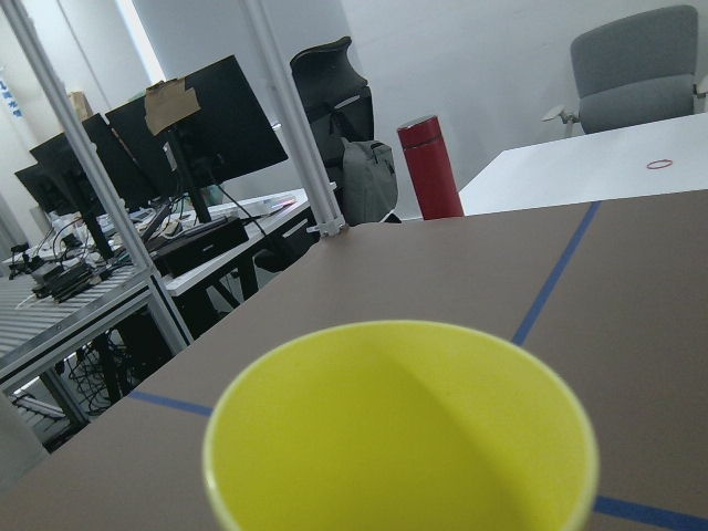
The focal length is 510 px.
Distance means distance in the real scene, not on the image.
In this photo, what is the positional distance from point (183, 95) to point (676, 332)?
137.3 centimetres

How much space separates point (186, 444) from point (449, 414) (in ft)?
1.201

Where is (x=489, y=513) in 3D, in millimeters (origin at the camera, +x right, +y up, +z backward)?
(33, -61, -126)

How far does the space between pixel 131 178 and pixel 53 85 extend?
0.696m

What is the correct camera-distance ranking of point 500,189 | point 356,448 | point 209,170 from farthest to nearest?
point 209,170
point 500,189
point 356,448

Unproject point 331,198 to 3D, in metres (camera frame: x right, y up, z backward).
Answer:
(-0.035, 0.107, -0.792)

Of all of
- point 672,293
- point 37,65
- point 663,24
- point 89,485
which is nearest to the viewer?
point 672,293

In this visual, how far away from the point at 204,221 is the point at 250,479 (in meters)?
1.504

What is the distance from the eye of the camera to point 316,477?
0.126m

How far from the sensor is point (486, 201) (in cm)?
114.3

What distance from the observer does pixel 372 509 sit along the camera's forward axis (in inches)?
5.41

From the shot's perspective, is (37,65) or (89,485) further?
(37,65)

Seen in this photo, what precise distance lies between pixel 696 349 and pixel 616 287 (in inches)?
3.85

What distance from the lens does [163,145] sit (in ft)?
5.095

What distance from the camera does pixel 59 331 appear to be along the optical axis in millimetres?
1057

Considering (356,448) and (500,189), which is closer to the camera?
(356,448)

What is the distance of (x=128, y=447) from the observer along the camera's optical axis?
0.469 meters

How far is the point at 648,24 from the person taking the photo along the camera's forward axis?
1.748 metres

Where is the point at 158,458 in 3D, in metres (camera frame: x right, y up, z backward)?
(-0.166, -0.163, -0.437)

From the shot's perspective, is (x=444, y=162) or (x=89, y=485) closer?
(x=89, y=485)

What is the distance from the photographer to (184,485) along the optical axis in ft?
1.289

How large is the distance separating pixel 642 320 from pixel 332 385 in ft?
1.033

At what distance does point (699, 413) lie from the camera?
0.282 m
